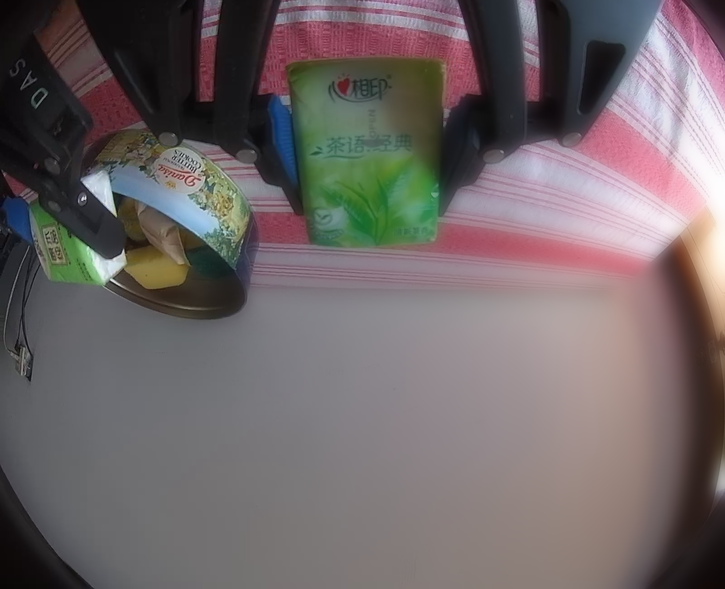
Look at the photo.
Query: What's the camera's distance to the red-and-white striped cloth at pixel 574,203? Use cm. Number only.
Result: 30.0
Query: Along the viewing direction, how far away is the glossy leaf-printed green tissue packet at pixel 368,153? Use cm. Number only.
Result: 8.8
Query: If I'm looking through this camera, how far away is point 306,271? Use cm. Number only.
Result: 44.5
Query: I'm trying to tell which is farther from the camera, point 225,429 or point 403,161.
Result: point 225,429
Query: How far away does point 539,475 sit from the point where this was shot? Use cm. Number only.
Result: 32.5
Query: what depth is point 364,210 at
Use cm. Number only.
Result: 10.1
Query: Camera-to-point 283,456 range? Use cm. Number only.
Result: 34.3
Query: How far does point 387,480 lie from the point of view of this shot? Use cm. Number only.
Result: 33.5
